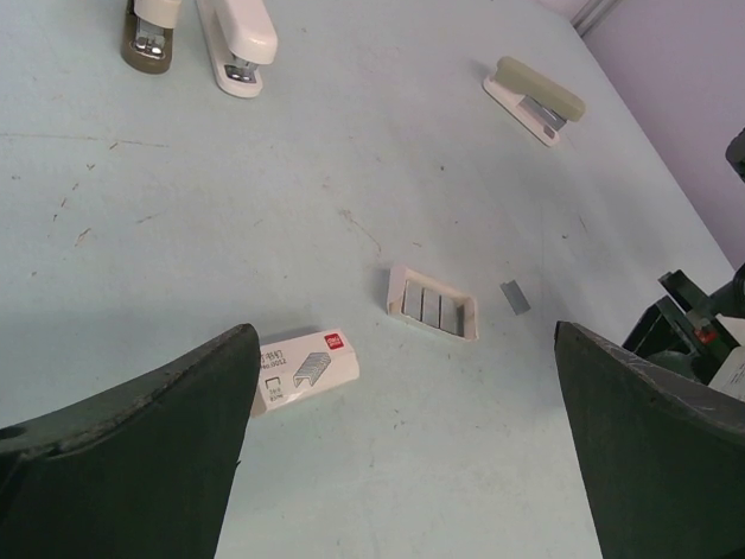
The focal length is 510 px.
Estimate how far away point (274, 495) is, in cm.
22.6
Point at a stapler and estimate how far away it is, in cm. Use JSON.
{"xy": [540, 102], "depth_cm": 54.5}
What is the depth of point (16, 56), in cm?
26.5
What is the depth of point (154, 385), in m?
0.097
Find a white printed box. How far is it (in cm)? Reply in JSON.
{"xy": [310, 362], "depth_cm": 24.7}
